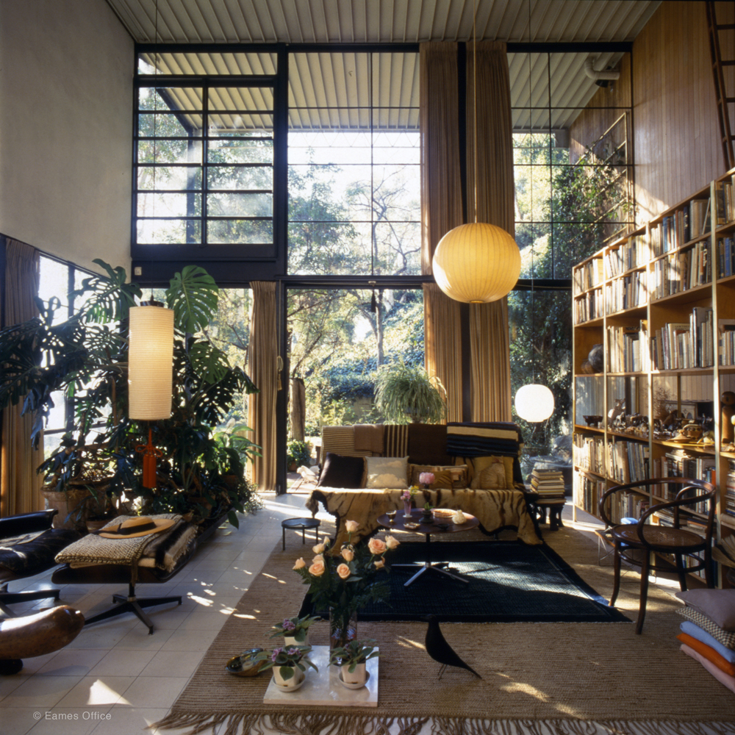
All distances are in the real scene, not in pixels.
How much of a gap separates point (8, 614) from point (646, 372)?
4571 millimetres

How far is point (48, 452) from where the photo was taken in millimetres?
4953

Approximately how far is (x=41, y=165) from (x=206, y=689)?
4663 mm

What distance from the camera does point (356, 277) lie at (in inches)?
264

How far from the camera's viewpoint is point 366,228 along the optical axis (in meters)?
6.88

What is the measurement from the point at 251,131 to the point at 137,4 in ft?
5.86

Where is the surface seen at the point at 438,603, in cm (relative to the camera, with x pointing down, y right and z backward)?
(154, 46, -349)

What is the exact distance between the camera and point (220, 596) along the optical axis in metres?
3.61

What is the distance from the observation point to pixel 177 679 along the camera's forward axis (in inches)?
100

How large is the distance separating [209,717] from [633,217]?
21.5 ft

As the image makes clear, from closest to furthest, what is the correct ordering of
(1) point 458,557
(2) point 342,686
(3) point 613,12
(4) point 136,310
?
1. (2) point 342,686
2. (4) point 136,310
3. (1) point 458,557
4. (3) point 613,12

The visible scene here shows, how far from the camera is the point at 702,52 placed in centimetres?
477

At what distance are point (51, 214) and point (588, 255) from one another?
597 centimetres

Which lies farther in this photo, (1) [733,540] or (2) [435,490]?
(2) [435,490]

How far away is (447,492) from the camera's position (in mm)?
4805

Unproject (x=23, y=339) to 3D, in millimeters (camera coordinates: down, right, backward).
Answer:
(-212, -2577, -4008)

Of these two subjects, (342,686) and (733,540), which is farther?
(733,540)

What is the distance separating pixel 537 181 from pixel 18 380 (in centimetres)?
610

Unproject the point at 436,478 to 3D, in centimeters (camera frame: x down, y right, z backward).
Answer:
(106, 67, -513)

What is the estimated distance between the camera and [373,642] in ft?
8.29

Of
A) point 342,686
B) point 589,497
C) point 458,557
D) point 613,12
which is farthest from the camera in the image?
point 613,12

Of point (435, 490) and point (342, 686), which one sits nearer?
point (342, 686)

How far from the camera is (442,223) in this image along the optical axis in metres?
6.68
